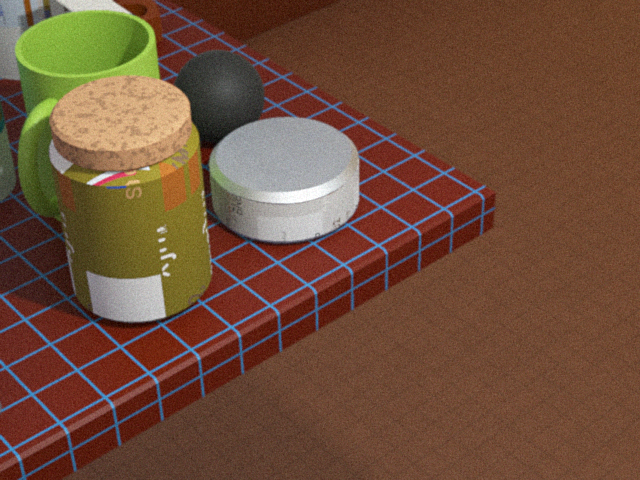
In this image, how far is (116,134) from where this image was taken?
0.601 m

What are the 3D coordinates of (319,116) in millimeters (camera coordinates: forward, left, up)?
(818, 0, 79)

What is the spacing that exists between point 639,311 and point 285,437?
0.509 meters

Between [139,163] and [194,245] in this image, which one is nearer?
[139,163]

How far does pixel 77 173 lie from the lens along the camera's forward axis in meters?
0.607

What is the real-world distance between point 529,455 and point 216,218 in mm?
847

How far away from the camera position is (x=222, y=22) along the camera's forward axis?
87.52 inches

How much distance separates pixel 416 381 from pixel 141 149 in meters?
1.029

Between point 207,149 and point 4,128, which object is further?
point 207,149

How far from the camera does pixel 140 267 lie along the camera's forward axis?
633 mm

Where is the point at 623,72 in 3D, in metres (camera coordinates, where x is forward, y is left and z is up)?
(2.164, -0.515, 0.284)

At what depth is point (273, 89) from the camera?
84.6 cm

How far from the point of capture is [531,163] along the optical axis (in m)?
1.954

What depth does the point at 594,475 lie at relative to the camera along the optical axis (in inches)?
57.22

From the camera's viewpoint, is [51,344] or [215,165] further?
[215,165]

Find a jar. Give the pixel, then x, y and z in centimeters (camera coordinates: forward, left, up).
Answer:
(131,197), at (60.7, 9.0, 2.0)

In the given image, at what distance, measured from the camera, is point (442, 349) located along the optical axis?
1.627 m

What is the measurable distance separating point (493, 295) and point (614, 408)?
0.247m
